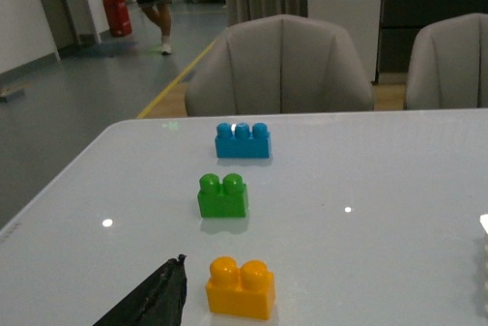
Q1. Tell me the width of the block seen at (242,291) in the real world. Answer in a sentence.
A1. The real-world width of the block seen at (242,291) is close to 6.9 centimeters.

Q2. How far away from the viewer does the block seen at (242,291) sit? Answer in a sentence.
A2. The range from the camera to the block seen at (242,291) is 38.2 centimeters.

